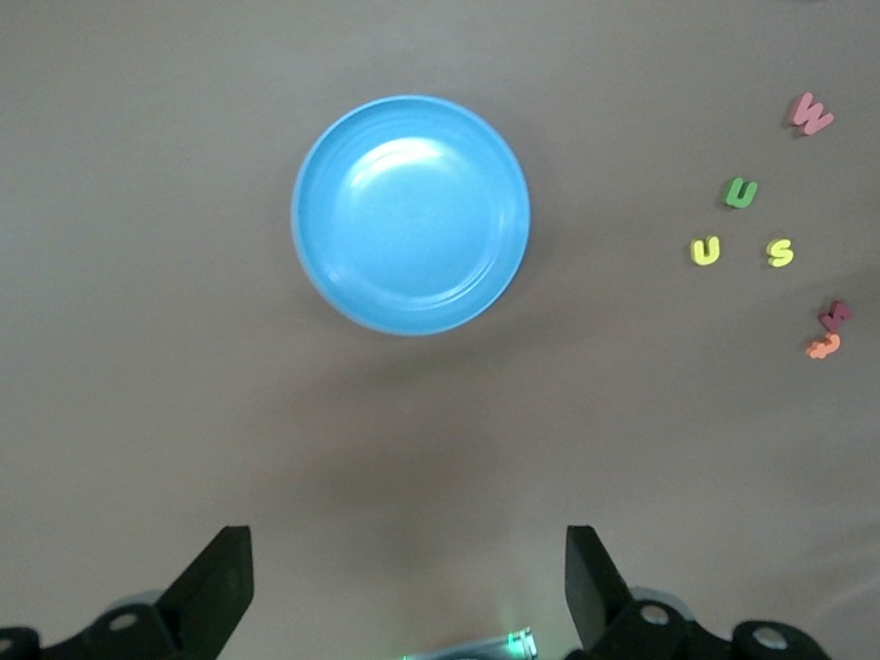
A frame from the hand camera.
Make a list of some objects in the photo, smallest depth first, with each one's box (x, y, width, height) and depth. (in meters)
- pink letter w: [789, 92, 46, 44]; 0.451 m
- blue plate: [292, 96, 237, 240]; 0.462 m
- yellow letter u: [690, 236, 30, 29]; 0.487 m

